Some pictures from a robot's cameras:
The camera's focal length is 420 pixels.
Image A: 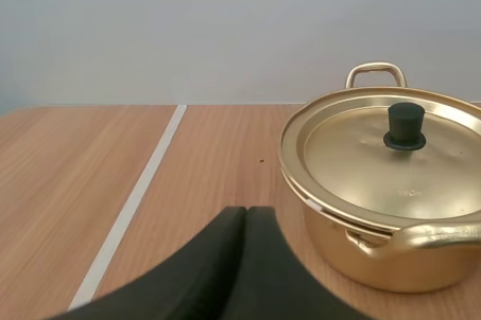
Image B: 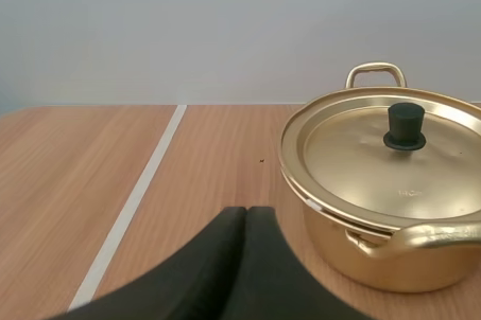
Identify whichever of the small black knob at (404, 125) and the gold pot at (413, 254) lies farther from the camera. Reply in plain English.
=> Comparing the gold pot at (413, 254) and the small black knob at (404, 125), the more distant object is the small black knob.
